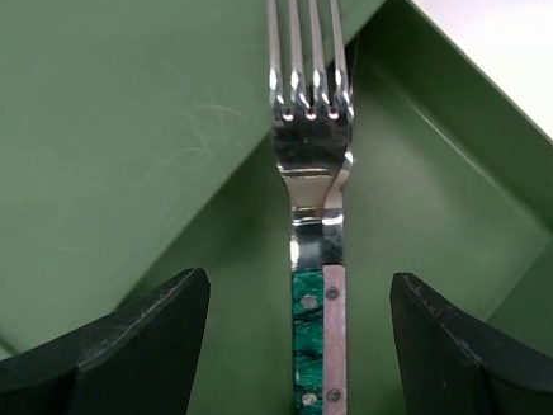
> Between pixel (502,128) and pixel (103,267), which is nearer the lens?
Pixel (103,267).
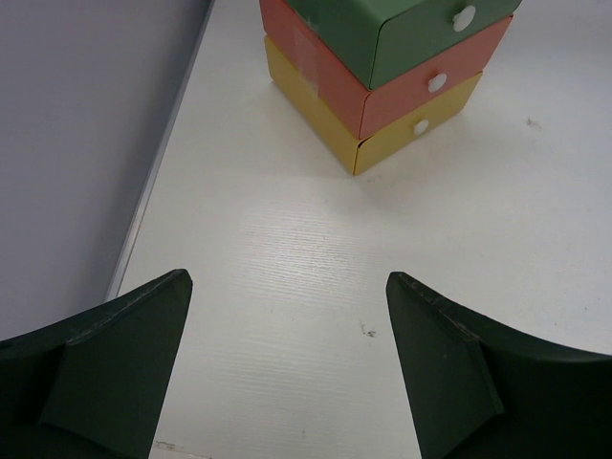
> Between pixel (32,263) and pixel (539,436), which is nearer the lens?
Pixel (539,436).
